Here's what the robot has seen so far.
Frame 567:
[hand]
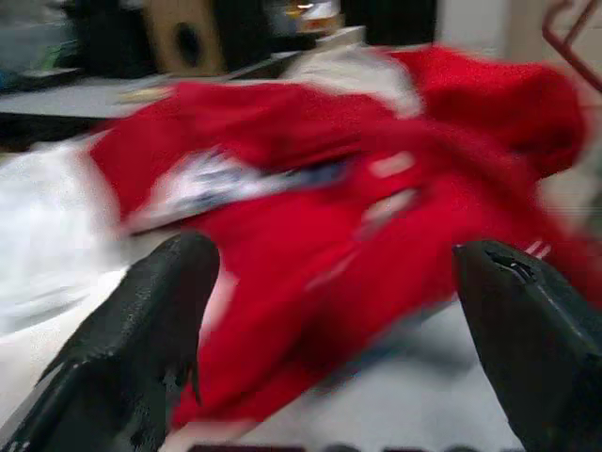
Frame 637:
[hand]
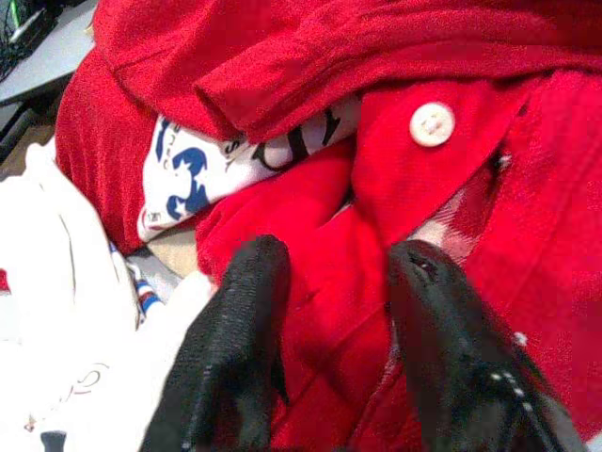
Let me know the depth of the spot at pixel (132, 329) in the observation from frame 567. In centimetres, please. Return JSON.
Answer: {"result_cm": 6.0}
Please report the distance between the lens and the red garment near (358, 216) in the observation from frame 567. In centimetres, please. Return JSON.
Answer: {"result_cm": 20.3}
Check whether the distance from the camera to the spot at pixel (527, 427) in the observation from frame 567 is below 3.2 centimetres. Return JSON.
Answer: {"result": false}
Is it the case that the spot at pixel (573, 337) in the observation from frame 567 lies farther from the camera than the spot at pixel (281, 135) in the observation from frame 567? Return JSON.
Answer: {"result": false}
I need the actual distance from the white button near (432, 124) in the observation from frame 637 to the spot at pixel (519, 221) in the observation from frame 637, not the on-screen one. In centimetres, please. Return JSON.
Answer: {"result_cm": 3.2}
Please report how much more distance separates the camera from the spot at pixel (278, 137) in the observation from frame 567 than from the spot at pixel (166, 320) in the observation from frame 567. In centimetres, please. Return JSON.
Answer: {"result_cm": 21.2}
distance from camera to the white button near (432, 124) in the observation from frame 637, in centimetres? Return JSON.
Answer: {"result_cm": 9.7}
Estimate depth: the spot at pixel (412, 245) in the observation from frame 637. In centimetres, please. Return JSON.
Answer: {"result_cm": 9.7}
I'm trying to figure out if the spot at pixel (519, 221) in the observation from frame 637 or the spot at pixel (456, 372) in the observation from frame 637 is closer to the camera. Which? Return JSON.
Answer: {"result": "spot at pixel (456, 372) in the observation from frame 637"}
